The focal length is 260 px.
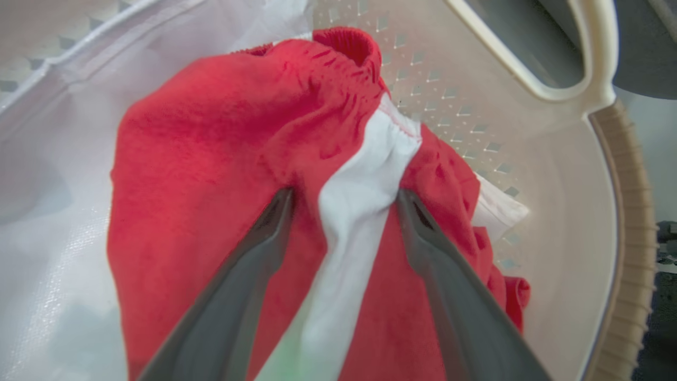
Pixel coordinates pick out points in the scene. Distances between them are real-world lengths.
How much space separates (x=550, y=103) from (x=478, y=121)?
0.03 meters

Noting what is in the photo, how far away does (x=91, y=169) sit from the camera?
0.381 ft

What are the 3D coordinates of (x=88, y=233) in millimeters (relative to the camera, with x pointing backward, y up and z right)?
(-125, -26, -128)

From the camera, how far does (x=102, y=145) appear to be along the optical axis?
11.5cm

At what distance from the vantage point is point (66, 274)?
120 mm

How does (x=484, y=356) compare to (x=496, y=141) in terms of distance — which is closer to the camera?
(x=484, y=356)

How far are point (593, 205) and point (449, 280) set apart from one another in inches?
3.76

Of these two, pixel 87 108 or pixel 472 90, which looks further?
pixel 472 90

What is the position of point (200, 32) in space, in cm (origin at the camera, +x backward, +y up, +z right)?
(-11.7, 6.9, -6.5)

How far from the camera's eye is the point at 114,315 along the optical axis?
128 millimetres

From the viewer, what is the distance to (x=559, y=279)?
11.6cm

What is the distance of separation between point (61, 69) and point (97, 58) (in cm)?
1.3

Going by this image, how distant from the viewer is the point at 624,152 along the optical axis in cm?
9.9

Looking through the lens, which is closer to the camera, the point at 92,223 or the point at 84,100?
the point at 84,100

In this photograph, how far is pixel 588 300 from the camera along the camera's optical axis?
4.09 inches

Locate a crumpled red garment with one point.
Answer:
[200,159]

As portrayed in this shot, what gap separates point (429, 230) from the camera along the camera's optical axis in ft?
0.27

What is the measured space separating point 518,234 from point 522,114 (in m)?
0.07
